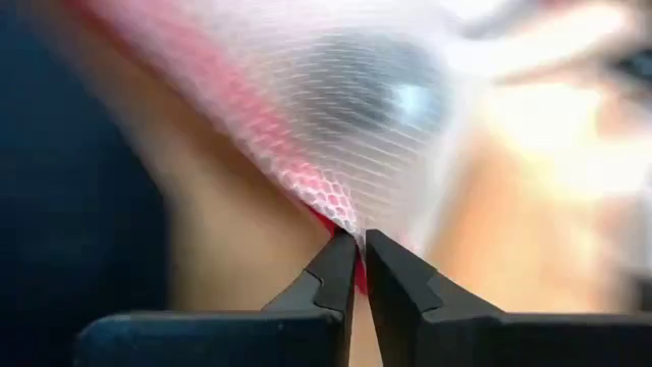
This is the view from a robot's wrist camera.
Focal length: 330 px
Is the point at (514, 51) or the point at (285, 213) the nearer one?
point at (285, 213)
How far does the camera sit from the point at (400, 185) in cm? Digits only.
14.2
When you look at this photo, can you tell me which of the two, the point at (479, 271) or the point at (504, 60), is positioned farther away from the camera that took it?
point at (504, 60)
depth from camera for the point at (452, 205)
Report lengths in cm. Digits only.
15.2
